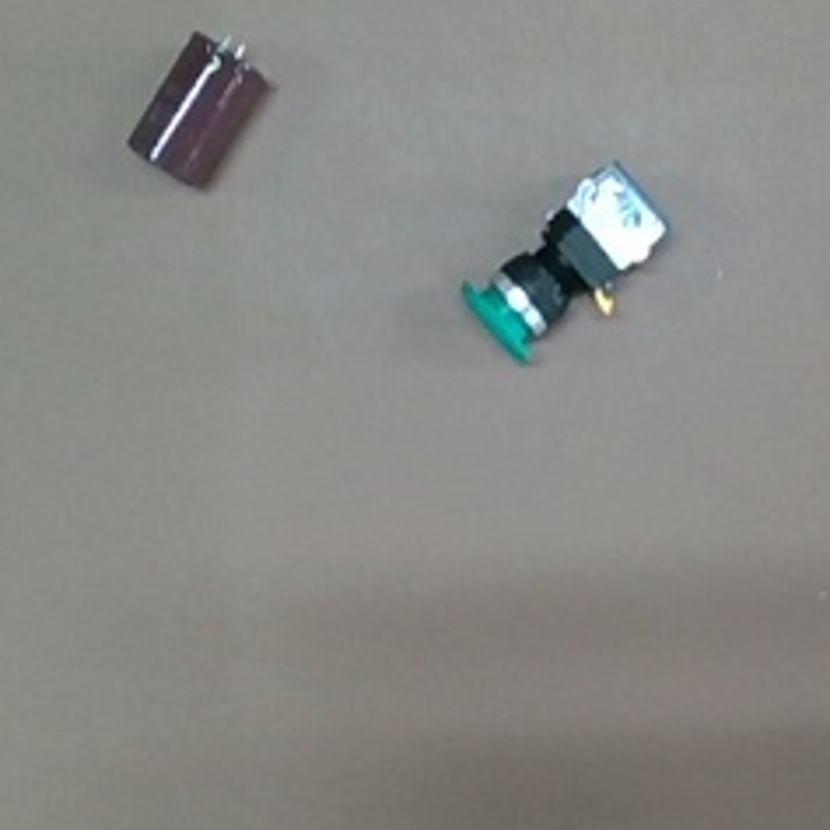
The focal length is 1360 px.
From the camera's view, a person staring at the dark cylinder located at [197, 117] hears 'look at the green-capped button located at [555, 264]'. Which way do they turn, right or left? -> Right
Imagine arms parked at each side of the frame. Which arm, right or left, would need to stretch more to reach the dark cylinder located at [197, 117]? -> Right
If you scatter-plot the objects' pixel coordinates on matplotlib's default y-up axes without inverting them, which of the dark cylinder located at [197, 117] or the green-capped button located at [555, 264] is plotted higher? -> The green-capped button
